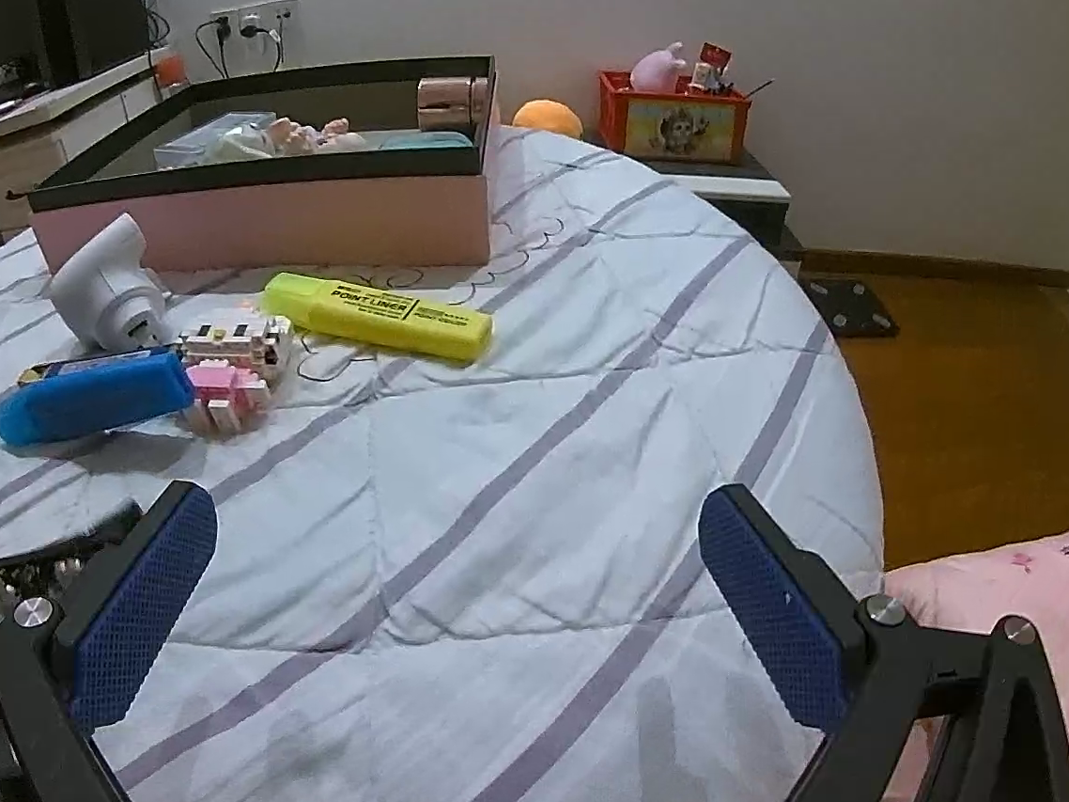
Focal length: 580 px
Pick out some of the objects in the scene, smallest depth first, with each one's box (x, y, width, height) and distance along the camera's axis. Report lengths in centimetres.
1. pink toy block figure: [187, 360, 83, 74], 19.2 cm
2. white toy block figure: [179, 310, 114, 73], 20.5 cm
3. white plastic object: [47, 213, 124, 140], 21.9 cm
4. yellow highlighter: [262, 273, 230, 89], 23.0 cm
5. pink box: [29, 57, 466, 215], 26.4 cm
6. orange round object: [513, 99, 70, 40], 110.4 cm
7. red storage box: [598, 71, 152, 93], 113.5 cm

